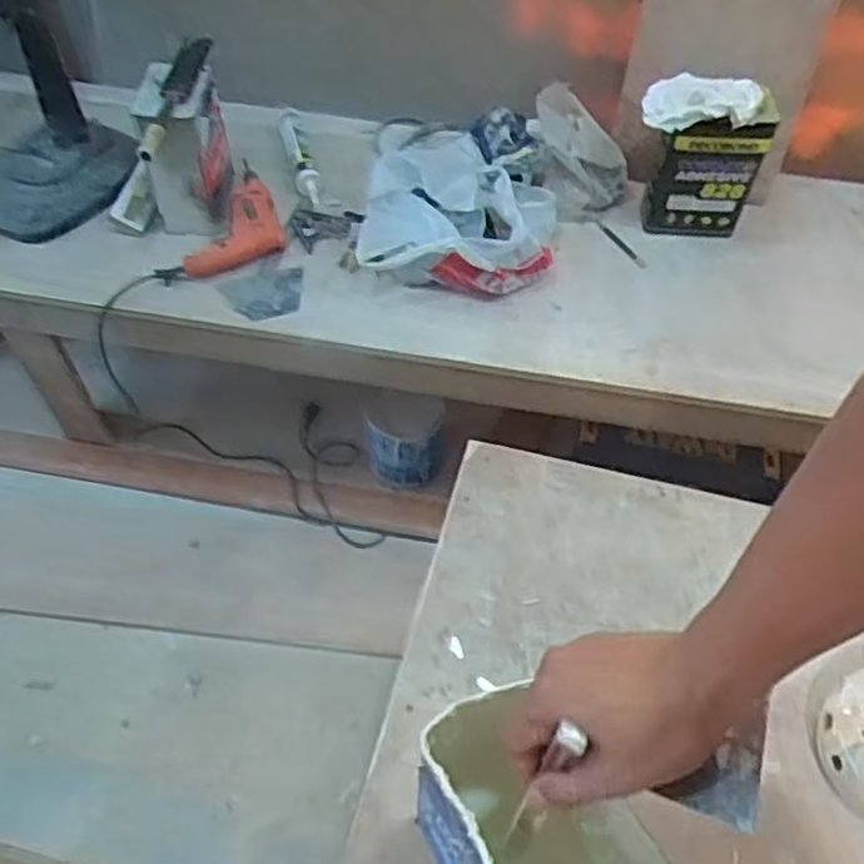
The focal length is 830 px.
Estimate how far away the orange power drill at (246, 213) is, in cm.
142.1
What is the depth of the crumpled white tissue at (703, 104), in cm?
132.0
